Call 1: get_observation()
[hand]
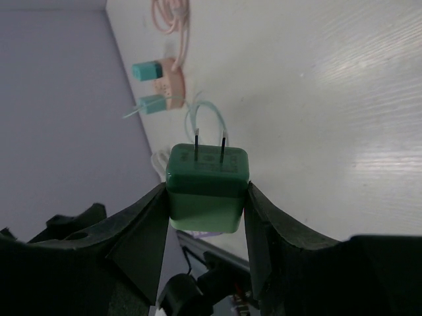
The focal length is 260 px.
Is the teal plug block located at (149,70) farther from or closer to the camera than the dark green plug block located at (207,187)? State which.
Farther
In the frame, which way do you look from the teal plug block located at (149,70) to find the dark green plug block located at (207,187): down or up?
Down
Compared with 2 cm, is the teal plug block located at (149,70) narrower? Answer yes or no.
No
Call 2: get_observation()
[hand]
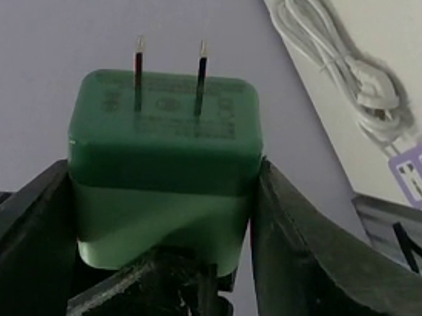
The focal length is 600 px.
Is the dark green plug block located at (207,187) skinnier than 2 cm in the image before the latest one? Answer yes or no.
No
